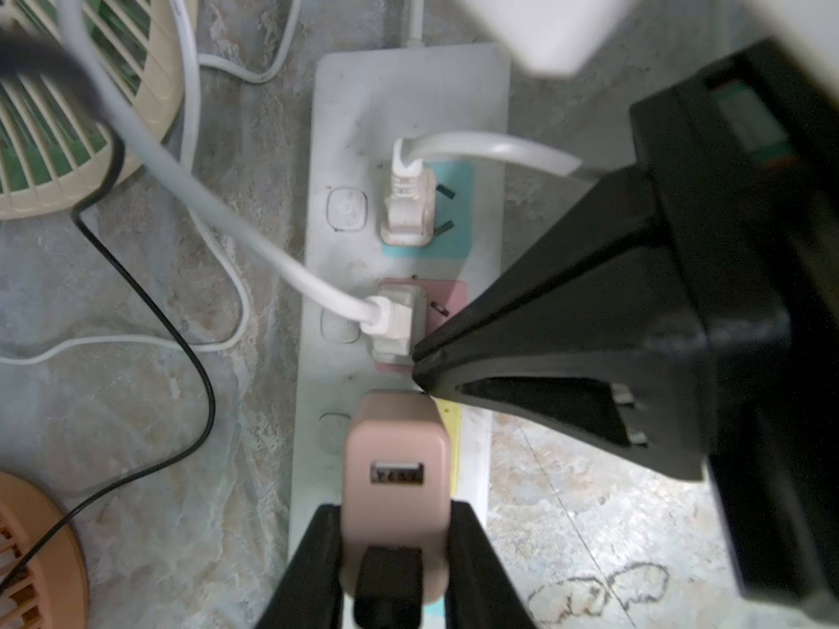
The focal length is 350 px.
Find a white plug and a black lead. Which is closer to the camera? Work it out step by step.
White plug: at (399, 321), depth: about 11.5 cm
Black lead: at (388, 588), depth: about 6.6 cm
Comparison: 6.6 < 11.5
Closer: black lead
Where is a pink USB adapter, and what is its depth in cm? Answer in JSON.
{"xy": [397, 451], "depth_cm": 8.0}
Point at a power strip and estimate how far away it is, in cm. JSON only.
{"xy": [407, 93], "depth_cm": 13.4}
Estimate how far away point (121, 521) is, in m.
0.19
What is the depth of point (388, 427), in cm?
8.1
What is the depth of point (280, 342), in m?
0.17
